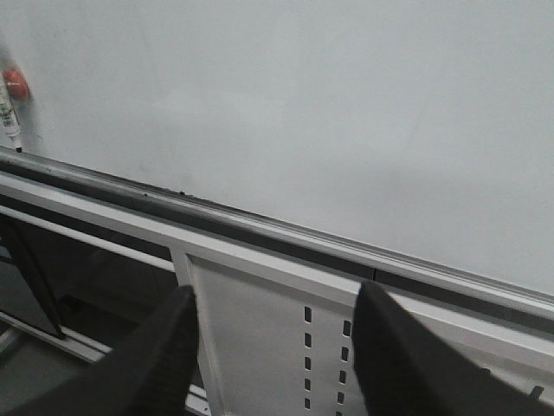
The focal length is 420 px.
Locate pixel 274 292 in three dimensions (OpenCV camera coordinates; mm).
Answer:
(-5, 93, 422)

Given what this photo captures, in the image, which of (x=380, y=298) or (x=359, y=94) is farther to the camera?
(x=359, y=94)

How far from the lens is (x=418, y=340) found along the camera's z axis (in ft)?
0.268

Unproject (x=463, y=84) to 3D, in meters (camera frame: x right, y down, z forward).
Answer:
(0.100, -0.062, 0.233)

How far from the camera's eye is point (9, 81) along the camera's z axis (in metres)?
0.387

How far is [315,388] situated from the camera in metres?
0.496

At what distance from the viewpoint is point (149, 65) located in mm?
318

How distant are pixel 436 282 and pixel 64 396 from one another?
0.946ft

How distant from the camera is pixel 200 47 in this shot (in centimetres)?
29.0

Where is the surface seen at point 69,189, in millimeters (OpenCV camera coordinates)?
(-229, -11, 465)

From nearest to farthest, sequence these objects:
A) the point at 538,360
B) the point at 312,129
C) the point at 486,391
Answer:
the point at 486,391, the point at 312,129, the point at 538,360

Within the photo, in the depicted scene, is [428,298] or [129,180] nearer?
[428,298]

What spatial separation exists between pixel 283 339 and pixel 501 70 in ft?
1.136

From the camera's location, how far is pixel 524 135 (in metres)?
0.234

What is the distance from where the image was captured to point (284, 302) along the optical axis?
425 mm

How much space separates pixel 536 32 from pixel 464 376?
19.8cm

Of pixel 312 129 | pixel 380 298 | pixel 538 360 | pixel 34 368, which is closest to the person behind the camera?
pixel 380 298

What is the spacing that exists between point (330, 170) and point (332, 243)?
0.067 meters

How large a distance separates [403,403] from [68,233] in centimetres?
52.0

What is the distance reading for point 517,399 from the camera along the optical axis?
0.205ft

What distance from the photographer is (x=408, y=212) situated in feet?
0.964

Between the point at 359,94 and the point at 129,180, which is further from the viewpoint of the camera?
the point at 129,180

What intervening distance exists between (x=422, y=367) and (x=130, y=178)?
1.229 ft
